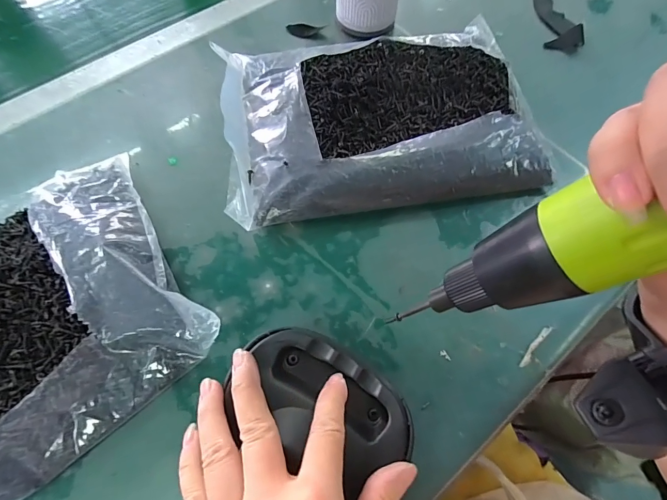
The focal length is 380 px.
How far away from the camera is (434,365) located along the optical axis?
296 millimetres

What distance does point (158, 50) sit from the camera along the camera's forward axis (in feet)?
1.416

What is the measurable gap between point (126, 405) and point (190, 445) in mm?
101

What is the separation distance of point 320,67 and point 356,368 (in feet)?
0.977

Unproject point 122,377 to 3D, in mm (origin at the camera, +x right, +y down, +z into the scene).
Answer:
(-151, 92, 273)

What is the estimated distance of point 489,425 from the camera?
0.915 feet

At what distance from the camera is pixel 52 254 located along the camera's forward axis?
0.290m

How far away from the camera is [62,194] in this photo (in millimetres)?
320

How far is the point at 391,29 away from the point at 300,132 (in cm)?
21.3

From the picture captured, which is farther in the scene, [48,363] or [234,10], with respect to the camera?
[234,10]

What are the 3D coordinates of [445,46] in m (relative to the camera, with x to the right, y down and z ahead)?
(0.120, -0.218, 0.408)

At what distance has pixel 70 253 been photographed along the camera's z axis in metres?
0.288

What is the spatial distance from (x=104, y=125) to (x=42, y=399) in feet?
0.864

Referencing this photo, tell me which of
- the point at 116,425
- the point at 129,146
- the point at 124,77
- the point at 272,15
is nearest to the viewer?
the point at 116,425

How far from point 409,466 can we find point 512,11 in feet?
1.752

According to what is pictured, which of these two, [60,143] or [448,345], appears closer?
[448,345]

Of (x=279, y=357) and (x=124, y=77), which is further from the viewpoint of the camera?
(x=124, y=77)

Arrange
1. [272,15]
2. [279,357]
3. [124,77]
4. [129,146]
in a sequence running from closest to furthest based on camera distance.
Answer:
[279,357], [129,146], [124,77], [272,15]

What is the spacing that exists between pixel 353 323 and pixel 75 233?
0.227m

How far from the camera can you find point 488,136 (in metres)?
0.353

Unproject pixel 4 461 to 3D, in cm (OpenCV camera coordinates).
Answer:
(-21.1, 13.6, 24.5)

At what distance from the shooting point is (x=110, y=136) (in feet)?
1.250

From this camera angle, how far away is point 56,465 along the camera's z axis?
0.257 metres
